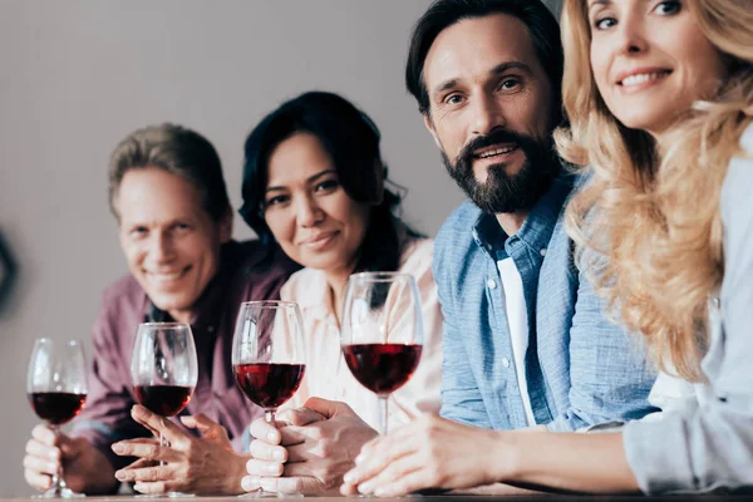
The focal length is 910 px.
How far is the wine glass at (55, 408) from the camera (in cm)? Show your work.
Edge pixels: (56, 341), (56, 497)
True size ≈ 30.1 cm
Size in pixels = 497 − 341 = 156 px
Depth = focal length × true size ÷ size in pixels = 910 × 30.1 ÷ 156 = 175.6 cm
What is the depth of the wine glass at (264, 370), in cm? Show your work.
Edge pixels: (271, 300), (271, 424)
True size ≈ 18.7 cm
Size in pixels = 424 − 300 = 124 px
Depth = focal length × true size ÷ size in pixels = 910 × 18.7 ÷ 124 = 137.2 cm
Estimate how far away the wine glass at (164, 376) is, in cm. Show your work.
Edge pixels: (164, 322), (164, 419)
True size ≈ 16.6 cm
Size in pixels = 419 − 322 = 97 px
Depth = focal length × true size ÷ size in pixels = 910 × 16.6 ÷ 97 = 155.7 cm
